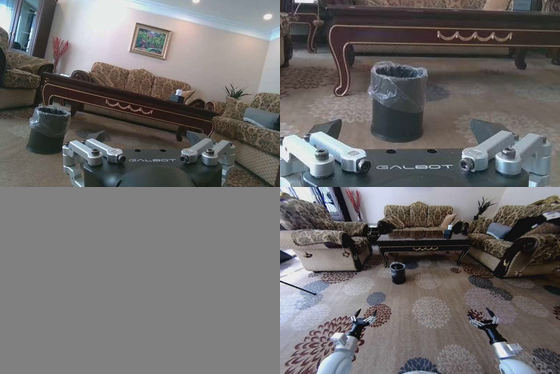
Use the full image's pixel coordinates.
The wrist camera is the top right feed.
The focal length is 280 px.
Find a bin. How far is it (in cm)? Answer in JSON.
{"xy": [398, 100], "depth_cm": 107.0}
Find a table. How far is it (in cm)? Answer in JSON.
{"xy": [468, 22], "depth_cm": 160.5}
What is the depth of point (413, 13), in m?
1.539
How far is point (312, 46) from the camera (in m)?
2.875
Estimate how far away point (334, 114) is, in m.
1.363
